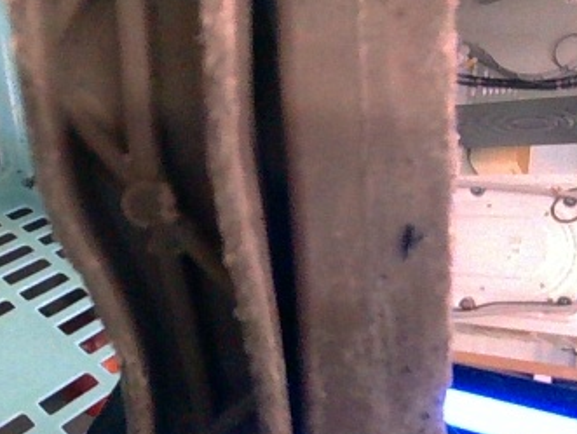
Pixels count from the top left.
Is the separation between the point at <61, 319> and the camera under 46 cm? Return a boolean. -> True
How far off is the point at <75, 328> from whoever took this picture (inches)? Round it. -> 11 in
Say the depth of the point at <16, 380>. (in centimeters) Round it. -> 26 cm
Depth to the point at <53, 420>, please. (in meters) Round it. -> 0.25 m
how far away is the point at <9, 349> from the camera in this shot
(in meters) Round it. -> 0.27 m
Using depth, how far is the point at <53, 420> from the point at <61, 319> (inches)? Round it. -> 2 in
